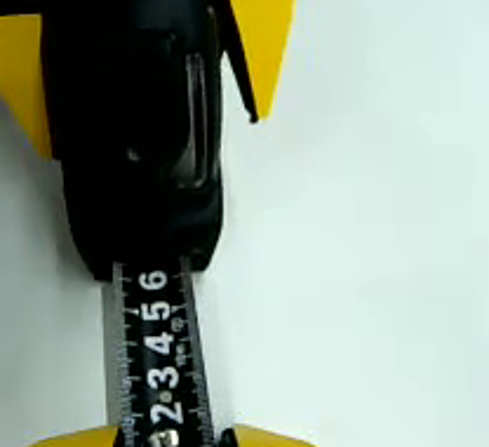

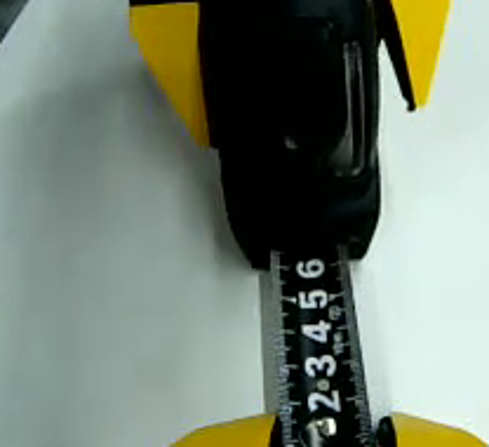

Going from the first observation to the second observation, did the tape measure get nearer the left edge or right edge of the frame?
right edge

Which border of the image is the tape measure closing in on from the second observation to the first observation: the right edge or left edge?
left edge

